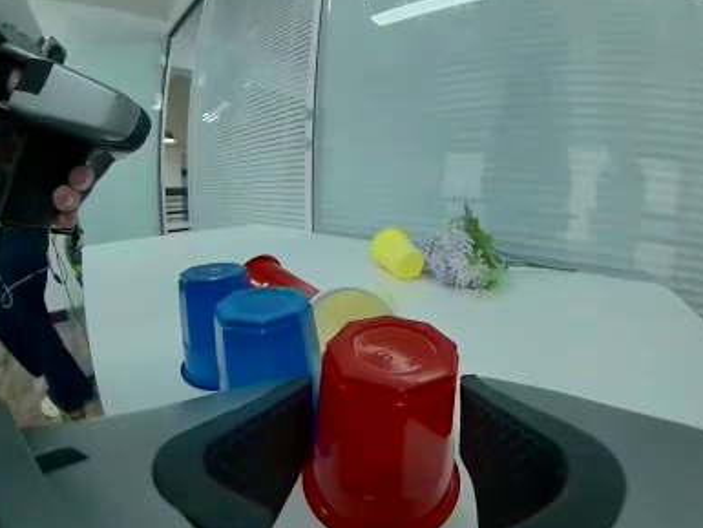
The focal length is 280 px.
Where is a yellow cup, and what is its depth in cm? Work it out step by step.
Location: (395, 251)
Edges: (376, 233), (417, 275)
Apparent size = √((417 - 376)² + (275 - 233)²) = 59 px
True size ≈ 9.4 cm
Distance = focal length · true size / apparent size = 280 · 9.4 / 59 = 44.6 cm
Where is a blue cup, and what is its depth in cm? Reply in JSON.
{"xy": [203, 285], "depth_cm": 15.2}
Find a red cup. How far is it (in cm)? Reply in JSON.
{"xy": [382, 485], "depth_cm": 6.8}
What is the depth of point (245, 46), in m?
1.004
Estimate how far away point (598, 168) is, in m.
0.442
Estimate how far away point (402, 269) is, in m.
0.403
